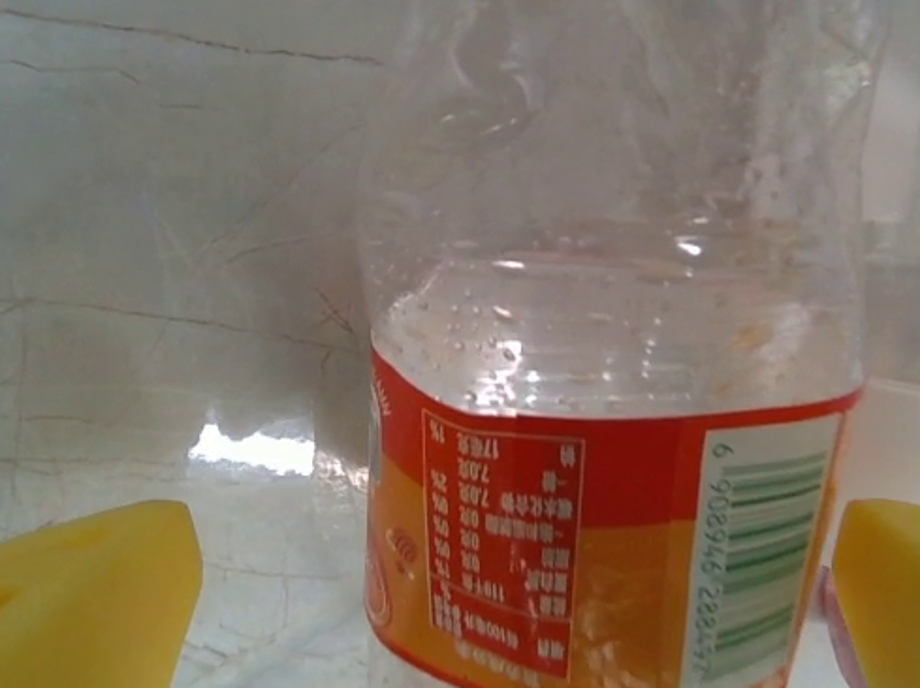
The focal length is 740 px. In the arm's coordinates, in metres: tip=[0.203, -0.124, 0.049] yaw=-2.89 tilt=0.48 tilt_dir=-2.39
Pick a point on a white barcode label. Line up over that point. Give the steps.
White barcode label: at (766, 474)
Where the gripper would land: (516, 539)
Gap right in the image ≈ 0.017 m
Gap up in the image ≈ 0.016 m
Image right, in the arm's axes = (cos(yaw), sin(yaw)) = (cos(-2.89), sin(-2.89)) = (-0.969, -0.249)
Image up, in the arm's axes = (-sin(yaw), cos(yaw)) = (0.249, -0.969)
Move = gap right · image right + gap up · image up = 0.017 · (-0.969, -0.249) + 0.016 · (0.249, -0.969) = (-0.012, -0.020) m
Goal = tip + move = (0.203, -0.124) + (-0.012, -0.020) = (0.191, -0.144) m
Distance to move = √((-0.012)² + (-0.020)²) = 0.023 m
Lined up to begin with (within 0.02 m)? 0.023 ≥ 0.02, so no
